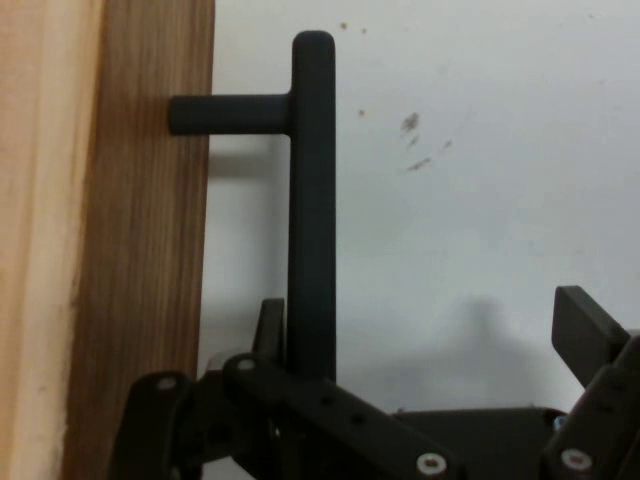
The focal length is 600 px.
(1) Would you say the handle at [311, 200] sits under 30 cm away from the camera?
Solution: Yep.
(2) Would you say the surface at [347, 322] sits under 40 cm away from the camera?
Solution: Yep.
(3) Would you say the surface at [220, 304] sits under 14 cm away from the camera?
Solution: Nope.
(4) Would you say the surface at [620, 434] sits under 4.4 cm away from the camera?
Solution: Nope.
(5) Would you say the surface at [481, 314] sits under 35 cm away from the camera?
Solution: Yep.
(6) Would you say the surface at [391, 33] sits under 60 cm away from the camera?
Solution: Yep.
